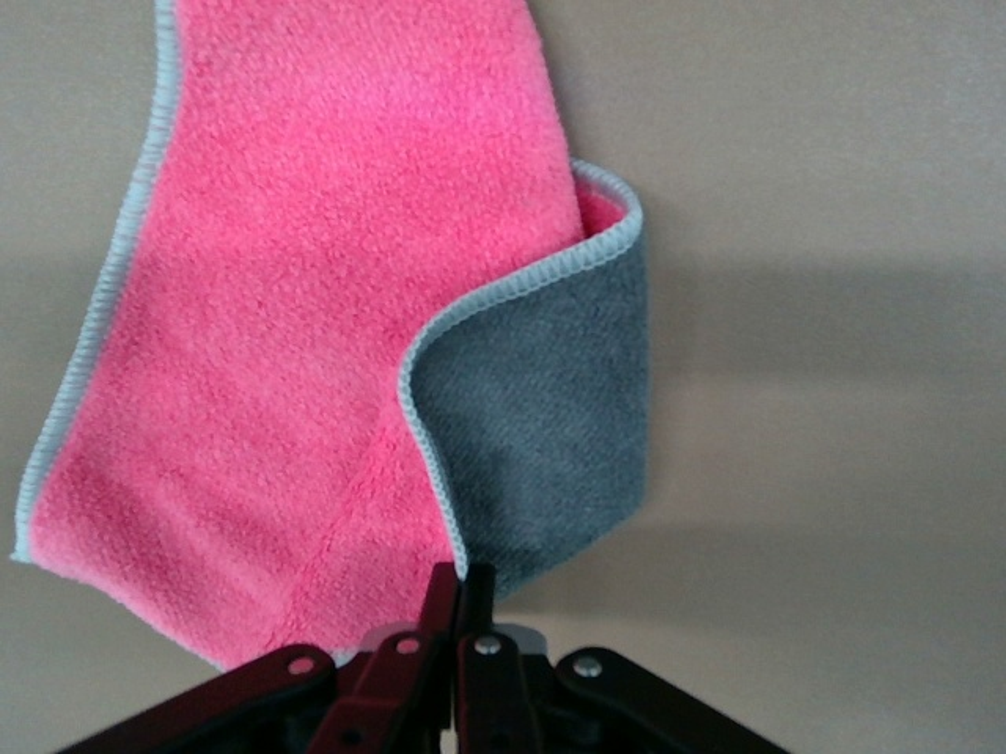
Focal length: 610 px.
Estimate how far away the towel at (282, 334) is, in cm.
16.8
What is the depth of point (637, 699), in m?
0.100
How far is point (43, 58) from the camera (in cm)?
15.4
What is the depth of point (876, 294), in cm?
15.1
